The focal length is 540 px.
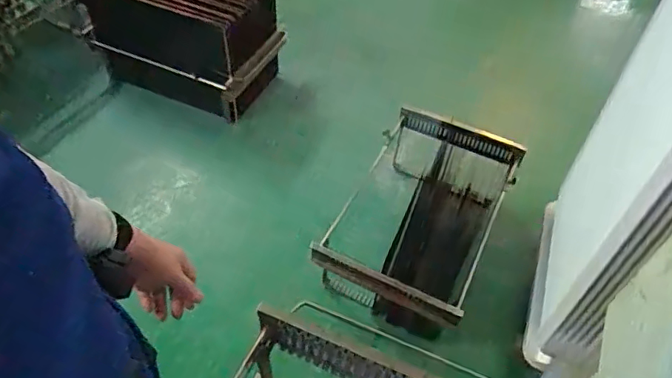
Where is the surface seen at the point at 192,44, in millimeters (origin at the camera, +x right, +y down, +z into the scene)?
(-533, -536, 1992)

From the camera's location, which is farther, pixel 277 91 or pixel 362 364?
pixel 277 91

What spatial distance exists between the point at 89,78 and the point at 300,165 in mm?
1015

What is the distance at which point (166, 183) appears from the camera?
2.020 meters

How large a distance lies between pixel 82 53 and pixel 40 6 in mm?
272

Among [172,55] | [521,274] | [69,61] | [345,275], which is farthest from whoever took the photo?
[69,61]

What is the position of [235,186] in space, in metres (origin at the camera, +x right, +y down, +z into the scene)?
(-0.382, -0.010, 2.052)

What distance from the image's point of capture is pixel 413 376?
2.305 ft

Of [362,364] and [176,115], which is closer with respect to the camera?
[362,364]

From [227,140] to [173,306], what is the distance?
1.408 metres

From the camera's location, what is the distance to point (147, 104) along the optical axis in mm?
2253

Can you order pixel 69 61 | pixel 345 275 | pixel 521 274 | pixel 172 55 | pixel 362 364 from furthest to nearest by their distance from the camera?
1. pixel 69 61
2. pixel 172 55
3. pixel 521 274
4. pixel 345 275
5. pixel 362 364

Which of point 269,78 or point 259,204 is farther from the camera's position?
point 269,78

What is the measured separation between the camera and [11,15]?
2263mm

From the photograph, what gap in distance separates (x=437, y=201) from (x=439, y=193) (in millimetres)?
28

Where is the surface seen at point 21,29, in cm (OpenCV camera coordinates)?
(-134.2, -68.0, 229.3)

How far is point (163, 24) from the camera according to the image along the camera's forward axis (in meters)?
2.028

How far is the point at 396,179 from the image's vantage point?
1972mm

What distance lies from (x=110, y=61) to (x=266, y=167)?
0.817 meters

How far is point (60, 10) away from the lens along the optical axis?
2.242 meters

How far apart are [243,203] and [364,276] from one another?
715 millimetres

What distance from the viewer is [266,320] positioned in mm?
770

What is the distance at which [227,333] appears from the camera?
166.1cm
